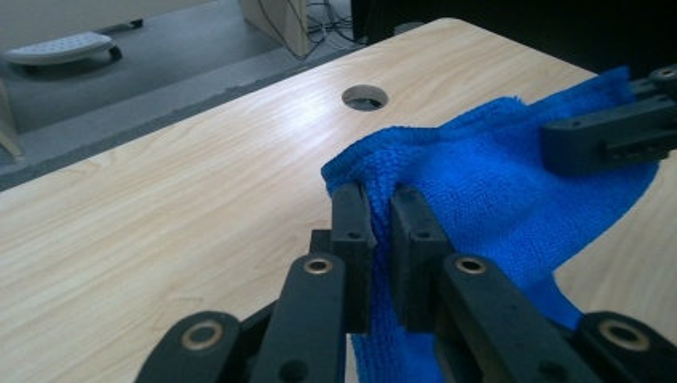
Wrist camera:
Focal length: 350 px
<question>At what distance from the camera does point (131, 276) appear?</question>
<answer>23.0 centimetres</answer>
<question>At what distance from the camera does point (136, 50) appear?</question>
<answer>162.2 centimetres</answer>
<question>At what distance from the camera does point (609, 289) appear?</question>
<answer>22.7 centimetres</answer>
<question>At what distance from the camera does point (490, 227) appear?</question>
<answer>12.2 centimetres</answer>
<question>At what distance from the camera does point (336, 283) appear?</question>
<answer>6.4 centimetres</answer>
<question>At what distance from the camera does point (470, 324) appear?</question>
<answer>5.6 centimetres</answer>
